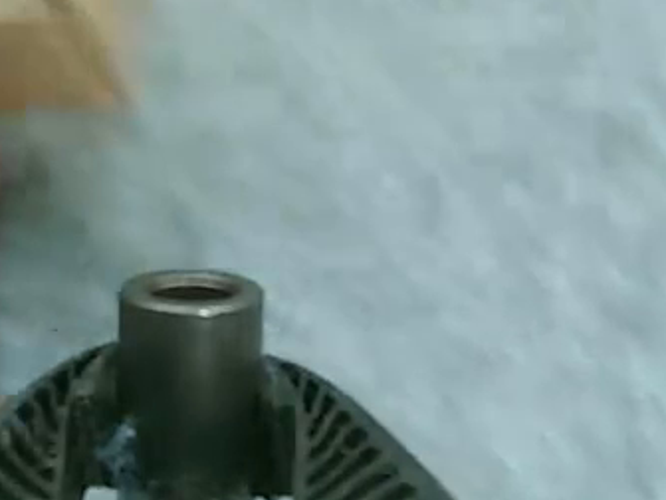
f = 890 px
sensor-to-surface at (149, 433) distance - 11.2cm
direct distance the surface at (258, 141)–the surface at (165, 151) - 2.2cm
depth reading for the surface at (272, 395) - 11.6cm
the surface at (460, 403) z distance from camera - 19.5cm
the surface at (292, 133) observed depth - 20.7cm
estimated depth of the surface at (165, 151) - 20.6cm
